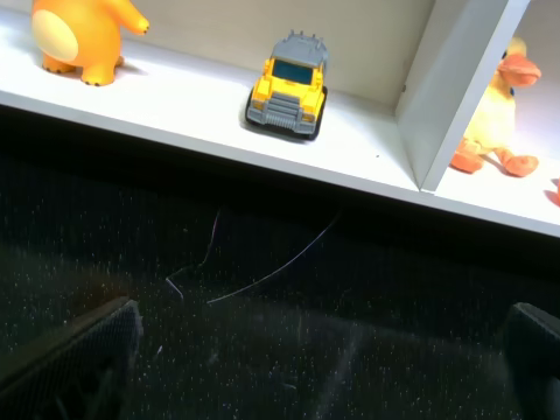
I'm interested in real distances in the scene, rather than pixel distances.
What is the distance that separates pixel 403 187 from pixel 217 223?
173 millimetres

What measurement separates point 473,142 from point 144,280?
1.013 ft

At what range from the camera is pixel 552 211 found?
31.2 centimetres

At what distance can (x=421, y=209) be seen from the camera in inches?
14.20

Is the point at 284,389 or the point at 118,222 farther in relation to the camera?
the point at 118,222

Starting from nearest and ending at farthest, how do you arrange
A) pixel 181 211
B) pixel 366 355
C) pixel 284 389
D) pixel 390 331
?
pixel 284 389, pixel 366 355, pixel 390 331, pixel 181 211

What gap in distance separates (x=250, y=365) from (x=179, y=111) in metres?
0.21

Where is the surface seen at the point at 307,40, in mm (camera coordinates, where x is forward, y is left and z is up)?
(300, -22, 135)

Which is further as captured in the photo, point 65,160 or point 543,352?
point 65,160

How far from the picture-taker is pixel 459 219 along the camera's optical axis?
0.36 meters

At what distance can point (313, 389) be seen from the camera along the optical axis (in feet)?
0.80

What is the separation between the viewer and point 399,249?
0.39 m

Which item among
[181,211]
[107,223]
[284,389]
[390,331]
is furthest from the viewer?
[181,211]

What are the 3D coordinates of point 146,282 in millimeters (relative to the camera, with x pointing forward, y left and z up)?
(291, 100, -55)

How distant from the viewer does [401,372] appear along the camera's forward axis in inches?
10.47

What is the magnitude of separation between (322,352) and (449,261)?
19.1cm

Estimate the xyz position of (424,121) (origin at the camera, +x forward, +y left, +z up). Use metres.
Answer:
(0.329, -0.128, 0.078)

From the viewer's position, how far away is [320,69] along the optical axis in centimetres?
29.6

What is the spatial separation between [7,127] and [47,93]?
16.6cm

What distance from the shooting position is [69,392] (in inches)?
2.88

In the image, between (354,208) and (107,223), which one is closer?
(107,223)

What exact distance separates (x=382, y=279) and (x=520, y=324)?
0.854ft

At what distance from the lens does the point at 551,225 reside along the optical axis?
0.30 m
